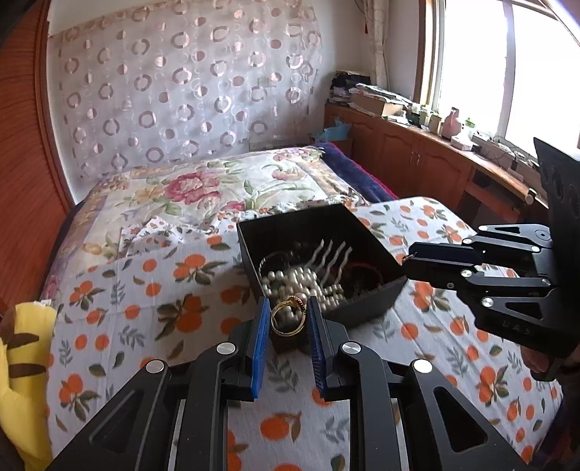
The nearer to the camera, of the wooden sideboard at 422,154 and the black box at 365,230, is the black box.
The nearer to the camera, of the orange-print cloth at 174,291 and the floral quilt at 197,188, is the orange-print cloth.
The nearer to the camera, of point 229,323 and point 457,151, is point 229,323.
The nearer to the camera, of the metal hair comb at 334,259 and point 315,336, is point 315,336.
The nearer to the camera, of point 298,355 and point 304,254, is point 298,355.
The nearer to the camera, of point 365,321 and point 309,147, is point 365,321.
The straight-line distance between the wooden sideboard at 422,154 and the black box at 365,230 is 1353mm.
